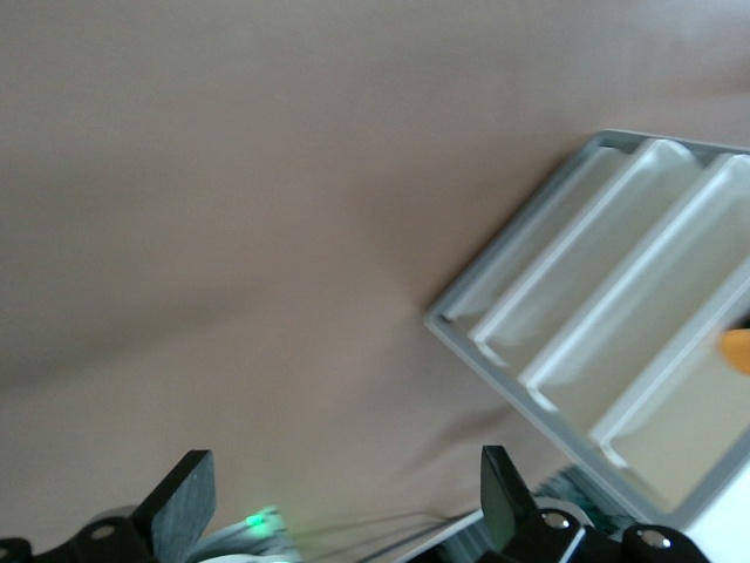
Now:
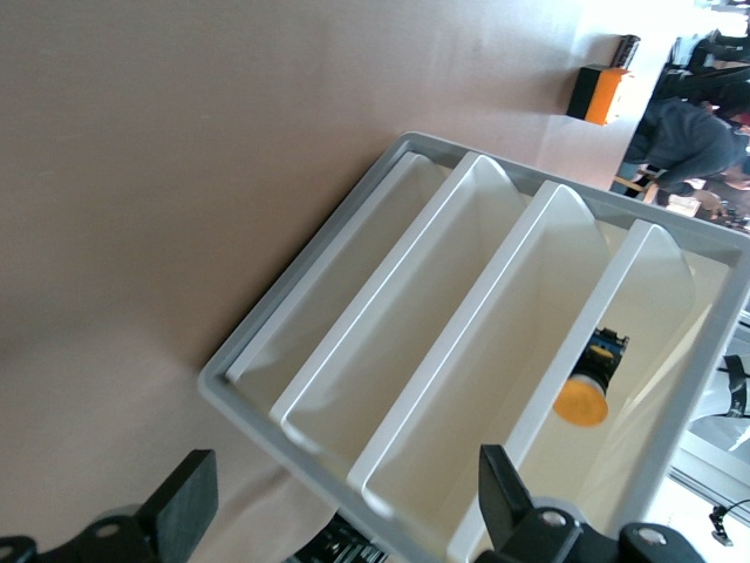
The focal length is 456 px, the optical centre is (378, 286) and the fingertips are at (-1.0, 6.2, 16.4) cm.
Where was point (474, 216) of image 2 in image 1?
[659, 192]
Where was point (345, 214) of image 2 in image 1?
[538, 199]
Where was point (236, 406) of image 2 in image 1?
[450, 335]
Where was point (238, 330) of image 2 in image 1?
[455, 282]
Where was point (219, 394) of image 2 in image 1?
[440, 327]
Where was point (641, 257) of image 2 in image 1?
out of view
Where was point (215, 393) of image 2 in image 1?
[436, 326]
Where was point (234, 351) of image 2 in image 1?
[450, 297]
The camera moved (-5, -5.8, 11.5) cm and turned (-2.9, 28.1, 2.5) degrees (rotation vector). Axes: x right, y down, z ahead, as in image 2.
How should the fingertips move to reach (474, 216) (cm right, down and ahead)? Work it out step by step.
In image 1: (659, 192)
Lens distortion: small
Corrected for the turn = (659, 192) rotated by (2.9, -28.1, -2.5) degrees = (404, 177)
Shift in x = 404 − 474 = -70 px
Pixels from centre = 404 − 378 = 26 px
Depth = (focal length × move right − pixels from centre × move ahead) ÷ shift = (456 × (-5) − 26 × 11.5) ÷ (-70) = (-2280 − 299) ÷ (-70) = -2579 ÷ (-70) = 36.8 cm
Right of the camera = (x − centre x) × depth ÷ focal length = (474 − 378) × 36.8 ÷ 456 = 7.7 cm
Down from the camera = (y − centre y) × depth ÷ focal length = (216 − 286) × 36.8 ÷ 456 = -5.6 cm
From the fingertips = (right, down, depth) − fingertips = (7.7, -5.6, 36.8) − (-1.0, 6.2, 16.4) = (8.7, -11.8, 20.4) cm
Would the fingertips close on that exact spot? no
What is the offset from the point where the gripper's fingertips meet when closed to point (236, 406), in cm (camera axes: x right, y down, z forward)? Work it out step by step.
In image 1: (450, 335)
Lens distortion: small
Corrected for the turn = (450, 335) rotated by (2.9, -28.1, -2.5) degrees = (222, 315)
Shift in y = 315 − 406 = -91 px
Pixels from centre = 315 − 286 = 29 px
Depth = (focal length × move down − pixels from centre × move ahead) ÷ shift = (456 × (-5.8) − 29 × 11.5) ÷ (-91) = (-2644.8 − 333.5) ÷ (-91) = -2978.3 ÷ (-91) = 32.7 cm
Right of the camera ≈ -10.3 cm
Down from the camera ≈ 8.6 cm
From the fingertips = (right, down, depth) − fingertips = (-10.3, 8.6, 32.7) − (-1.0, 6.2, 16.4) = (-9.3, 2.4, 16.3) cm
Would the fingertips close on that exact spot? no
